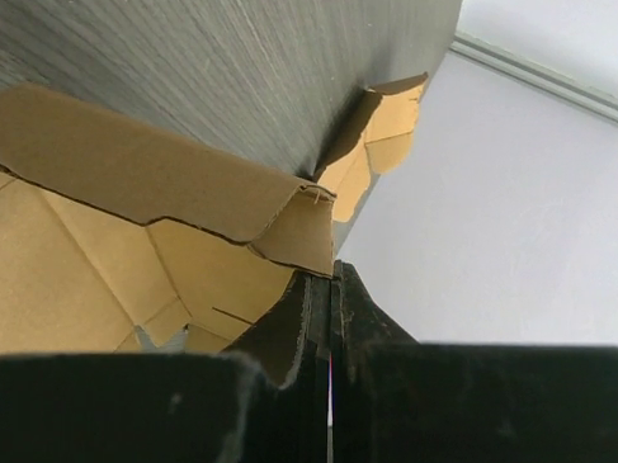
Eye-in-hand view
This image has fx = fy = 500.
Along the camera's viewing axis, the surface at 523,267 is 76.7 cm out.
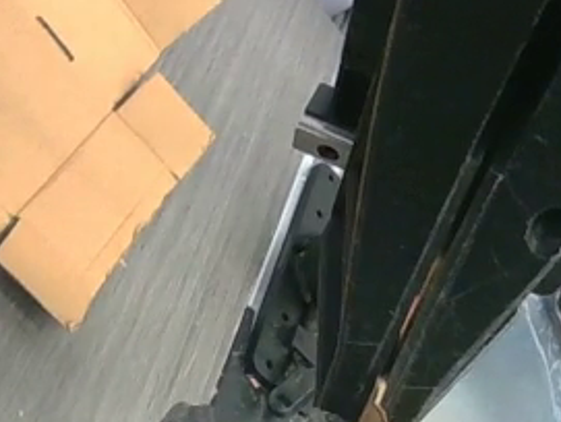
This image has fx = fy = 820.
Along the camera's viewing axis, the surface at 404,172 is 14.9 cm out.
